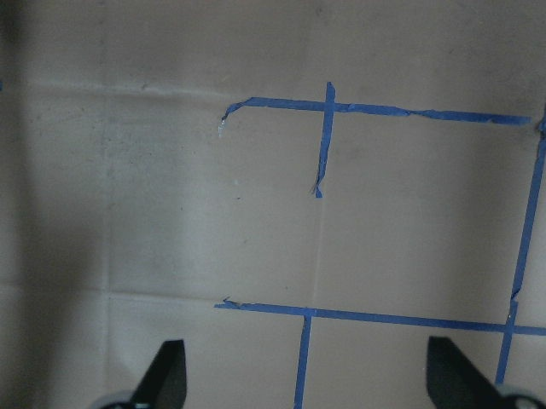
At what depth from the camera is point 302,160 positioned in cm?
44.9

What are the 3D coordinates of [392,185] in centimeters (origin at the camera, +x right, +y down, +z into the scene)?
(13.3, -2.2, 45.0)

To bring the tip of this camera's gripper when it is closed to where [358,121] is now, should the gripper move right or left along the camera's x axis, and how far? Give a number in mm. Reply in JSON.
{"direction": "right", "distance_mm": 81}

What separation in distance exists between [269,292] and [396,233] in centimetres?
16.4

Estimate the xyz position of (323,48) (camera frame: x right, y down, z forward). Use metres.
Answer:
(0.053, -0.169, 0.431)

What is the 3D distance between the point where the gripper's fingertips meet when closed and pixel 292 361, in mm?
352

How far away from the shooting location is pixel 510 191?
446mm

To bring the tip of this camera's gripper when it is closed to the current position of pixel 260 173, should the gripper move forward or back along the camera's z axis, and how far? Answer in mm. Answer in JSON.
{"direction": "forward", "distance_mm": 293}

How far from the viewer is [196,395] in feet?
1.629

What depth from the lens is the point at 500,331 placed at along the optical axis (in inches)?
18.54

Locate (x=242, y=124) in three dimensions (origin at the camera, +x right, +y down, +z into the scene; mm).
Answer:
(-36, -90, 446)

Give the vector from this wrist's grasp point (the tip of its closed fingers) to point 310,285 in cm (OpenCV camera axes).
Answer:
(3.1, 3.8, 31.0)

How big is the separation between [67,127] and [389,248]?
1.297 ft

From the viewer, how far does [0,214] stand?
1.546 ft

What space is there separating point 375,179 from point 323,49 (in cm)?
15.4

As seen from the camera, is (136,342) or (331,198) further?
(136,342)

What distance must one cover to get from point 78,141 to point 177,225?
14.9 cm

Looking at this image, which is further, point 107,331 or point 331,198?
point 107,331

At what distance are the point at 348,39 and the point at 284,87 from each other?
0.279 feet

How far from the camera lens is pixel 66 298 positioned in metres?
0.484

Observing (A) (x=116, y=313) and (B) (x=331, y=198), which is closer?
(B) (x=331, y=198)

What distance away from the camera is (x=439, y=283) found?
0.464 metres

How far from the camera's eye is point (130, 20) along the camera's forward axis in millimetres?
434

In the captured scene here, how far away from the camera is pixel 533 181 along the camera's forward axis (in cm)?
44.3

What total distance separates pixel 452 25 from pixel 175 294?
435 millimetres
